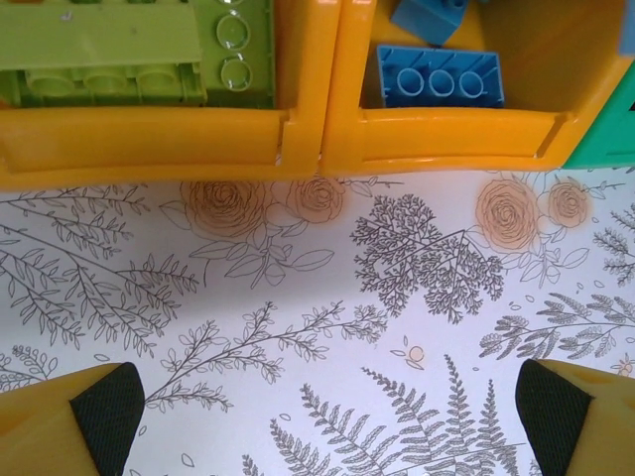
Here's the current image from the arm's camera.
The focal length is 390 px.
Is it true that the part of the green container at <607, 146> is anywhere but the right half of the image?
No
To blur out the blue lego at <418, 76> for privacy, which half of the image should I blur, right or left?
Right
